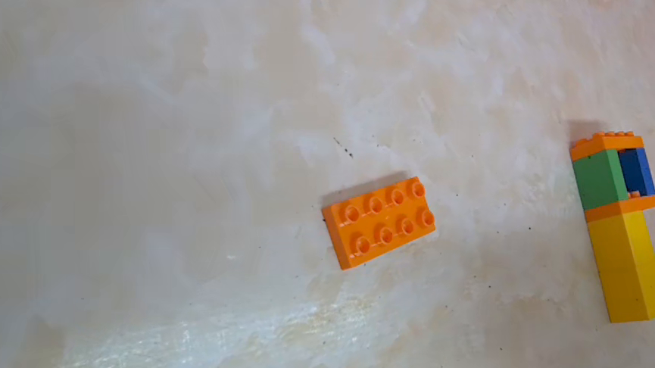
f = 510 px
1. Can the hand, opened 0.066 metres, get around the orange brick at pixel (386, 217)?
yes
